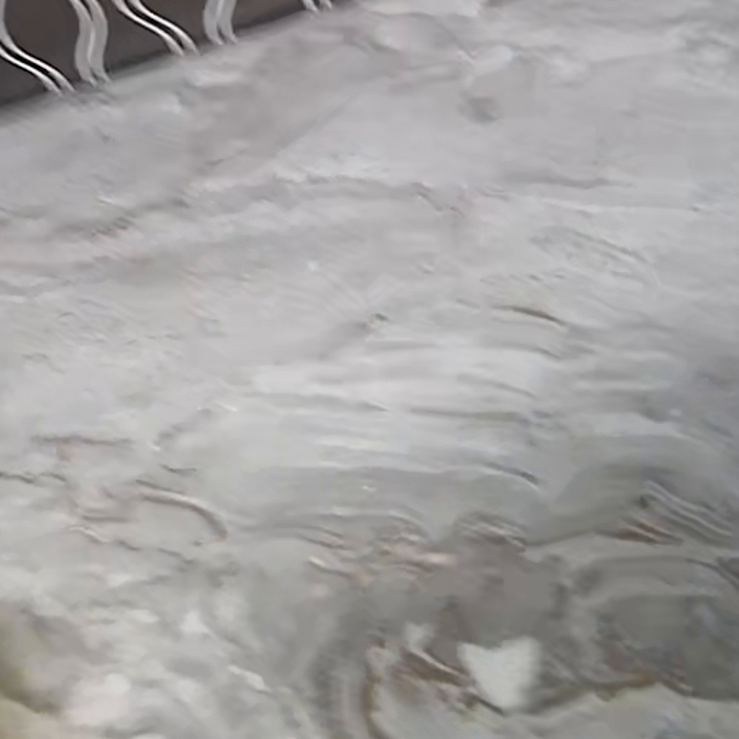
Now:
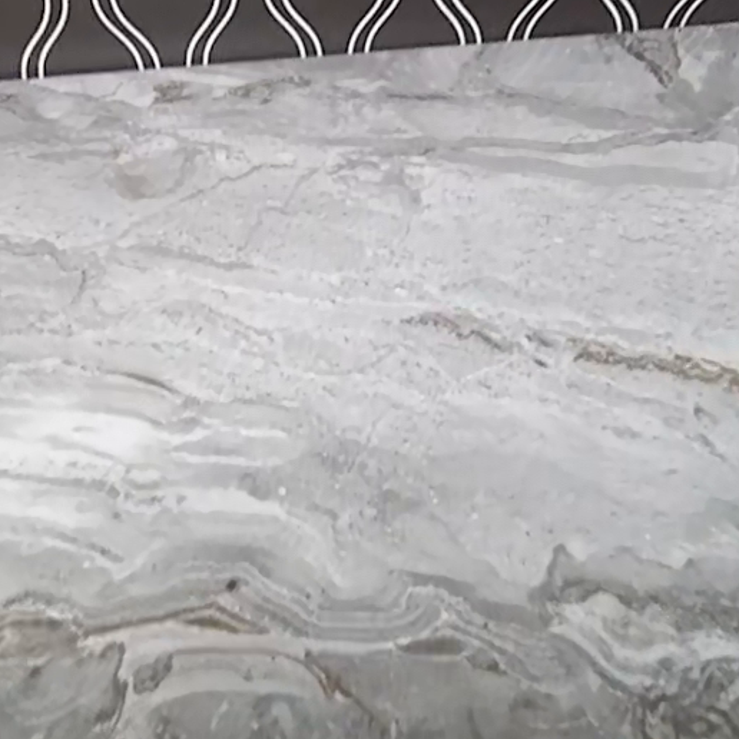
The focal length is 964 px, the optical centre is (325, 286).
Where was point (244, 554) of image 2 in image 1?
[648, 473]
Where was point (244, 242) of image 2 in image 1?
[597, 155]
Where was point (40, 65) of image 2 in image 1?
out of view
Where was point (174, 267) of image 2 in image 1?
[535, 191]
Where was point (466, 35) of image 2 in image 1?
out of view
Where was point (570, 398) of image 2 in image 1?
out of view
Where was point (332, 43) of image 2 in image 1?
out of view
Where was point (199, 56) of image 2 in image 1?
out of view
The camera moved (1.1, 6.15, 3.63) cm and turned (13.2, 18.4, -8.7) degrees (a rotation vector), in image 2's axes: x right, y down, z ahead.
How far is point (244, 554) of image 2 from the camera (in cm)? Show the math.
Same point in image 1: (648, 473)
Lens distortion: small, but non-square pixels can throw off triangulation
Estimated depth ≈ 24.3 cm
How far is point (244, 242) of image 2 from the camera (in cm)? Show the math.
Same point in image 1: (597, 155)
Lens distortion: small, but non-square pixels can throw off triangulation
Estimated depth ≈ 34.1 cm
